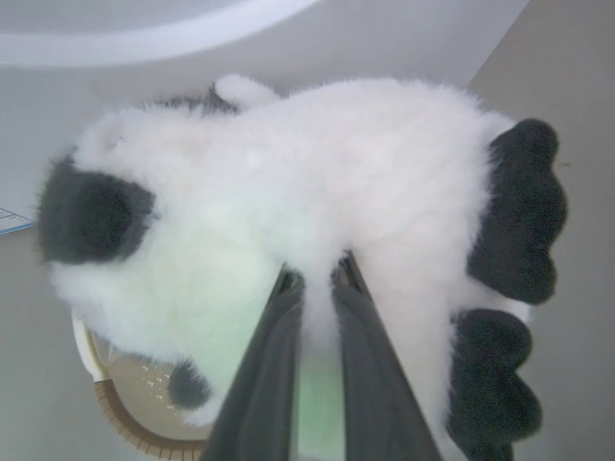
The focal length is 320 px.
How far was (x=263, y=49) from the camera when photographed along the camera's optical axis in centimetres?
22.5

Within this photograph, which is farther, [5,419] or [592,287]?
[592,287]

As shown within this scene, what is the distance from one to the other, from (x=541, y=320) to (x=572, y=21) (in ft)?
1.968

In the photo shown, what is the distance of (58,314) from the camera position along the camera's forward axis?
38.0cm

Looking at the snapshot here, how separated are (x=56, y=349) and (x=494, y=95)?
2.369 ft

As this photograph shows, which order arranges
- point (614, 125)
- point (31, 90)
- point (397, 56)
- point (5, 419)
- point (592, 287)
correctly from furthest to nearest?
point (614, 125)
point (592, 287)
point (5, 419)
point (397, 56)
point (31, 90)

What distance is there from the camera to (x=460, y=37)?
10.39 inches

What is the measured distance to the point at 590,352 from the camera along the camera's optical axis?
386mm

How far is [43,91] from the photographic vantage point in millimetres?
209

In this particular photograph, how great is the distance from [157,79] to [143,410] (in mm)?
242

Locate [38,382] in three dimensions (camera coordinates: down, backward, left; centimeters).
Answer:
(17.5, -36.1, 30.9)

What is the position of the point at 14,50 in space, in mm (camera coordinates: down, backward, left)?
(-109, -183, 178)

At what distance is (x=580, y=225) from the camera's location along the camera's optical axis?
1.448 ft

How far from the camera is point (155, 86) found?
9.08 inches

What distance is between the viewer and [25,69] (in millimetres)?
191

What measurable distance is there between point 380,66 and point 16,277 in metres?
0.486

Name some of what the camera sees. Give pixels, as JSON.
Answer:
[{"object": "fluffy black-and-white panda plush", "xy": [297, 178]}]

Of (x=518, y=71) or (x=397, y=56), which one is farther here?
(x=518, y=71)
